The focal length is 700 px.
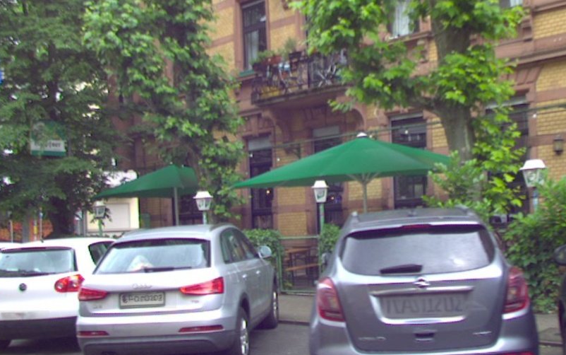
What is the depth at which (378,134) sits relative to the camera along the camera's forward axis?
1541cm

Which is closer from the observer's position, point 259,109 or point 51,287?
point 51,287

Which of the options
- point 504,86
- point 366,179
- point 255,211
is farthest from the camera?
point 255,211

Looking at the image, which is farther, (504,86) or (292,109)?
(292,109)

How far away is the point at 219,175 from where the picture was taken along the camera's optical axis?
1574cm

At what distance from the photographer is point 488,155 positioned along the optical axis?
38.6 feet

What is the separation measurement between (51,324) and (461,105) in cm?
716

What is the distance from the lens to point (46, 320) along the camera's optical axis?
353 inches

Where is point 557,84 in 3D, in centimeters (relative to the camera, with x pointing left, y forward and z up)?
(-535, 1385, 174)

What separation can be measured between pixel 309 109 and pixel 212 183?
133 inches

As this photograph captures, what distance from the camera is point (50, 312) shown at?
29.6ft

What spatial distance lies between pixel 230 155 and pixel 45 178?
4978 millimetres

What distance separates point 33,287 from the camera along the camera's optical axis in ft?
29.9

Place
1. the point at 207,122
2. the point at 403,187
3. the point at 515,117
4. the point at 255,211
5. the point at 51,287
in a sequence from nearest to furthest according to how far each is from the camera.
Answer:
the point at 51,287, the point at 515,117, the point at 207,122, the point at 403,187, the point at 255,211

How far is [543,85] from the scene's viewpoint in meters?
14.0

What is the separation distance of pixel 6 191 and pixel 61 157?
6.34ft

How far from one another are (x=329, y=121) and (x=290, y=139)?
1.36 metres

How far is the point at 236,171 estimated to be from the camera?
16.7 metres

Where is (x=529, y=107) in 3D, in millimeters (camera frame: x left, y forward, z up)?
(-4932, 14167, 1338)

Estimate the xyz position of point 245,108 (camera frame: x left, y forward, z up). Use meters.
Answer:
(1.01, 19.53, 1.81)

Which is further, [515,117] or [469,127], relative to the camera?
[515,117]

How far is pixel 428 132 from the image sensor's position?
15622mm

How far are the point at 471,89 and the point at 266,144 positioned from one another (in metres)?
8.50
